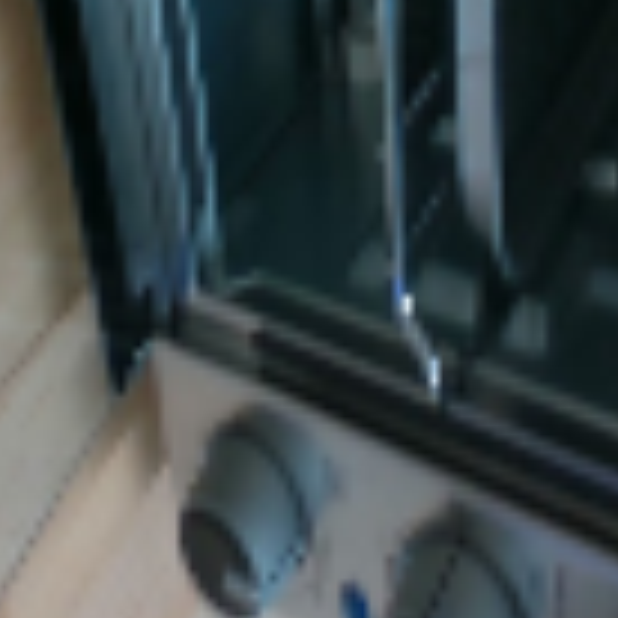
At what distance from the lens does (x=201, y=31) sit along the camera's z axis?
0.300 m

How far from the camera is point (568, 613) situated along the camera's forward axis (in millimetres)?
267

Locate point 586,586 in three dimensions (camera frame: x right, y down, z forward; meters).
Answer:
(0.063, 0.048, 0.261)

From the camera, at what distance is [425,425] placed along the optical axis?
0.275 m

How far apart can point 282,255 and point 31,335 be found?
0.071 m

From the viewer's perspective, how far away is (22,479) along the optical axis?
0.304 meters

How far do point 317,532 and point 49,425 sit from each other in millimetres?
79

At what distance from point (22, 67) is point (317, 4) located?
0.109 metres

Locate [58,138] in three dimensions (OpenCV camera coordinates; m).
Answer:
(-0.066, -0.034, 0.288)

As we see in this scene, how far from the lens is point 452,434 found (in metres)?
0.272

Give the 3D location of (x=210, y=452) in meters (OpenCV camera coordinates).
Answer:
(-0.027, 0.030, 0.307)

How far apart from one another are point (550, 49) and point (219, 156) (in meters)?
0.094

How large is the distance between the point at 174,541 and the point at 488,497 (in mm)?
148

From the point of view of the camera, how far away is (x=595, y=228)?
29.7cm

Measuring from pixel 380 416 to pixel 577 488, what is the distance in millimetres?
49

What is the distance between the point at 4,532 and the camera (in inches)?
11.86

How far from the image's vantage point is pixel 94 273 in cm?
29.1

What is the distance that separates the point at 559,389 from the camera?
10.50 inches
